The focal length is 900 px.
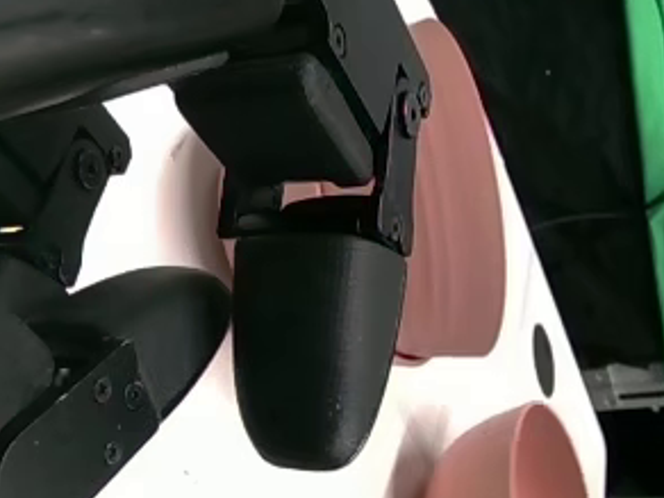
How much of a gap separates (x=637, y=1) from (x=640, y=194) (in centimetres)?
22.2

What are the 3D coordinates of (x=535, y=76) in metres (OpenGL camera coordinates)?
(0.221, 0.189, -0.993)

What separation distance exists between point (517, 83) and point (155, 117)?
0.76m

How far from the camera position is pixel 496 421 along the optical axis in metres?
0.44

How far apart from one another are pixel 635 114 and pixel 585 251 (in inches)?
7.14

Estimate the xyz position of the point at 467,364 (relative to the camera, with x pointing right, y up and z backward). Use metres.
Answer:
(0.084, -0.072, -0.562)

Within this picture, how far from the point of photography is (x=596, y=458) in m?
0.86

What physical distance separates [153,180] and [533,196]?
32.57 inches

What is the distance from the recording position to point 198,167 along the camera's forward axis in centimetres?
32.4

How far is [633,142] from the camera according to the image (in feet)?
3.31

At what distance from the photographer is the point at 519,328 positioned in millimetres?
685

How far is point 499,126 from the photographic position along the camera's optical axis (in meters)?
1.03

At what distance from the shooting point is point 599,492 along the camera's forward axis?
844mm

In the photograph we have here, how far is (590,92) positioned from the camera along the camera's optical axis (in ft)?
3.25

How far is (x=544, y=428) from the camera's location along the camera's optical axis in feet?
1.55

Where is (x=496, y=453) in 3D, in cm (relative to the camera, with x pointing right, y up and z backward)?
(7.3, -9.1, -40.2)
